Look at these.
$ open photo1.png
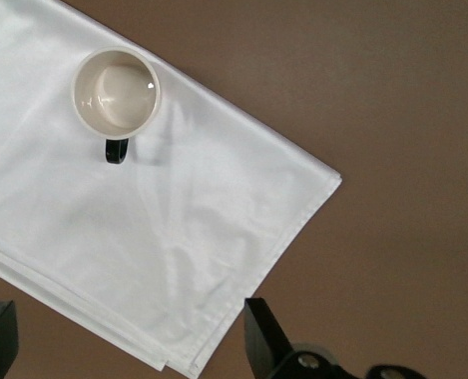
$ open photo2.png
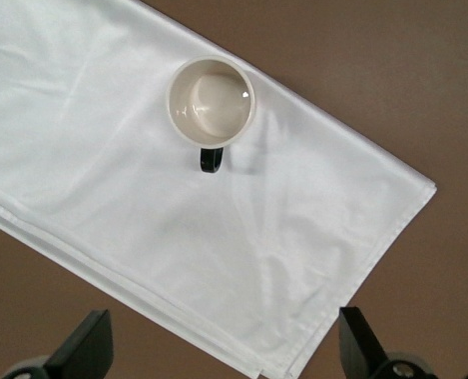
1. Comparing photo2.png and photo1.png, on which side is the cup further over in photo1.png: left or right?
Left.
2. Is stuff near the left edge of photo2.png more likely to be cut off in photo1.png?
Yes.
